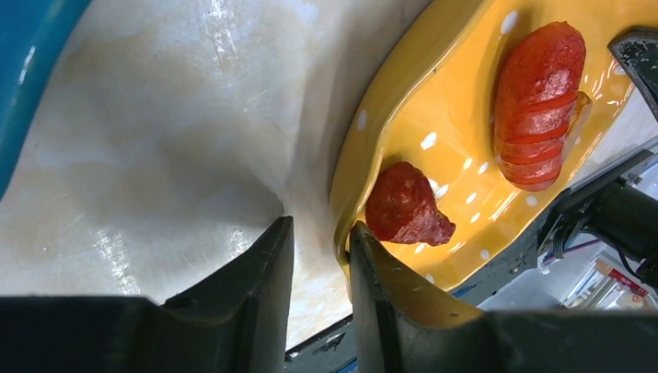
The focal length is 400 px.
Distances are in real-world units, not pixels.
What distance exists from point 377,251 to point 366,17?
69mm

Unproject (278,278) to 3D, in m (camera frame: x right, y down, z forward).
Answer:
(-0.013, 0.023, 0.100)

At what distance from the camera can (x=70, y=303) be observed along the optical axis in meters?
0.033

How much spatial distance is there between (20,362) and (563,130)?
0.591 ft

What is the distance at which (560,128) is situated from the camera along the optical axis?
0.522ft

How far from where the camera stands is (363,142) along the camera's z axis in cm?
12.8

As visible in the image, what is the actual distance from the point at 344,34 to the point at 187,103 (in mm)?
50

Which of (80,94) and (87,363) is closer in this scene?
(87,363)

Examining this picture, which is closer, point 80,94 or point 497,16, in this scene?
point 80,94

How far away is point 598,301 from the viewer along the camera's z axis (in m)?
1.008

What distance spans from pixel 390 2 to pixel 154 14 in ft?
0.228

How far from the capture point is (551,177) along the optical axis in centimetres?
18.5

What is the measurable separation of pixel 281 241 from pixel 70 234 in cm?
5.6

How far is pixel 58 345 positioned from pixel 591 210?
478 mm

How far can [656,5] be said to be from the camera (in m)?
0.181

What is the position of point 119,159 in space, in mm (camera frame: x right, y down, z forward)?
(-53, -7, 98)

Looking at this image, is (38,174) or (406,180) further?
(406,180)

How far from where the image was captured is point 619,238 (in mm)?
402

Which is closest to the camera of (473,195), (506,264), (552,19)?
(552,19)

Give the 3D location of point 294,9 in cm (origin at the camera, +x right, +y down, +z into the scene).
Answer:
(-0.9, -4.6, 10.2)

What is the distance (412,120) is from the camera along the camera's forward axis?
0.483 ft

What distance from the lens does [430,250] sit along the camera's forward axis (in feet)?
0.708

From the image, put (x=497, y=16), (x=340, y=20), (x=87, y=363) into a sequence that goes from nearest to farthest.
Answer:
(x=87, y=363) → (x=340, y=20) → (x=497, y=16)
